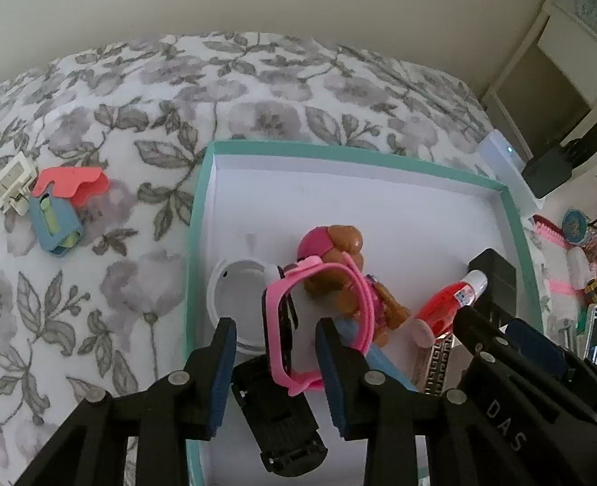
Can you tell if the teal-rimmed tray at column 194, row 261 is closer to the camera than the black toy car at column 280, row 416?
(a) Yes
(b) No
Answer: b
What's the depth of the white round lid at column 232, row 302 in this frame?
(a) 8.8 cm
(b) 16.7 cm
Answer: b
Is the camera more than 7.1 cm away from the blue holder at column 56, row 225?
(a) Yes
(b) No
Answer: a
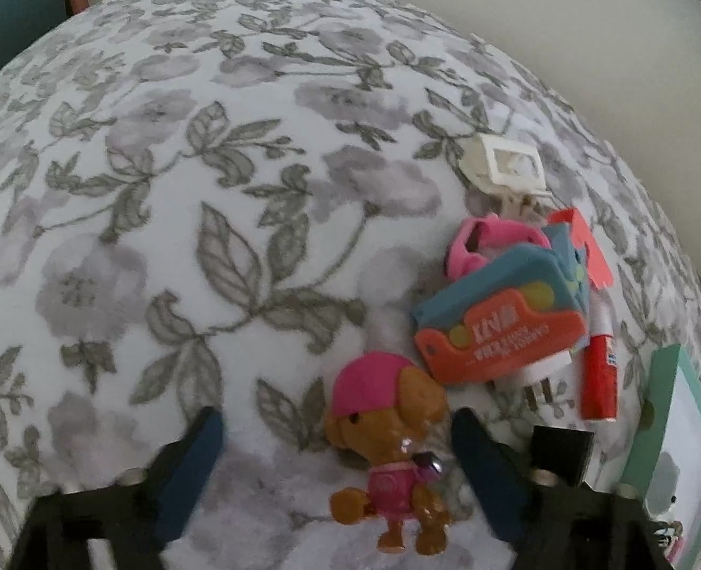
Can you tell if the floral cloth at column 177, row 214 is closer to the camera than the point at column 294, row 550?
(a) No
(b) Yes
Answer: a
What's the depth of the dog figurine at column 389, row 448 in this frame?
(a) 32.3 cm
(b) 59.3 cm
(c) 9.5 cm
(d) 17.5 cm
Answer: c
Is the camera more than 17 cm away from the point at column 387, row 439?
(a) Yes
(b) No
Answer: b
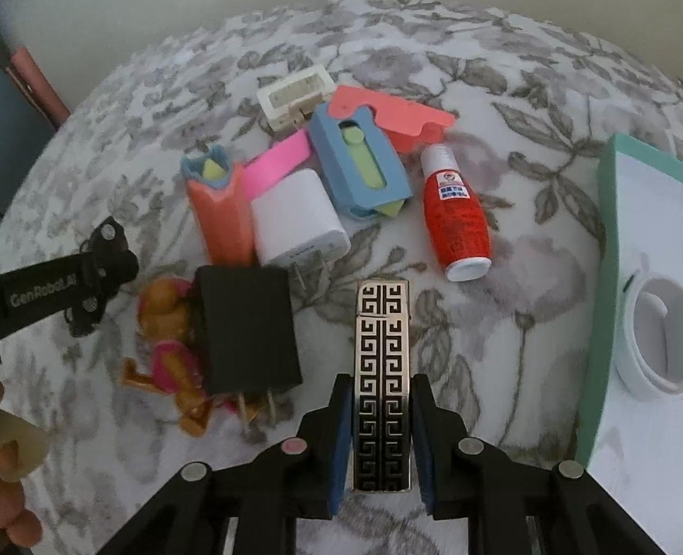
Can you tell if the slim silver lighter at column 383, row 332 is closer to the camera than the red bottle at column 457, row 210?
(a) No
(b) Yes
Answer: b
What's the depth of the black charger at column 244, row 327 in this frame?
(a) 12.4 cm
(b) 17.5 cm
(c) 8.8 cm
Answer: a
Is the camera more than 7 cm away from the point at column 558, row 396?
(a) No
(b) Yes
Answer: b
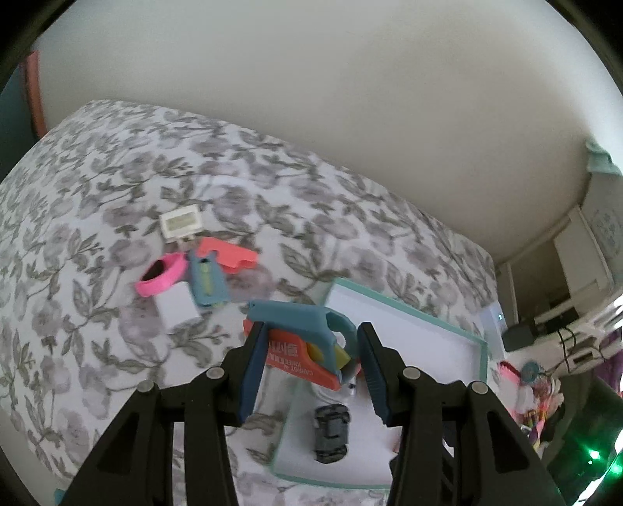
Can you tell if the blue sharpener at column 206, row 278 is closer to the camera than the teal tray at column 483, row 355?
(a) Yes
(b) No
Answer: a
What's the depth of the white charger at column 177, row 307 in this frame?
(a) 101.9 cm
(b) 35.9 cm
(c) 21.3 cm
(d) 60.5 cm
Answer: c
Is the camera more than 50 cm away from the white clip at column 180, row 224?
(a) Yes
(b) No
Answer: b
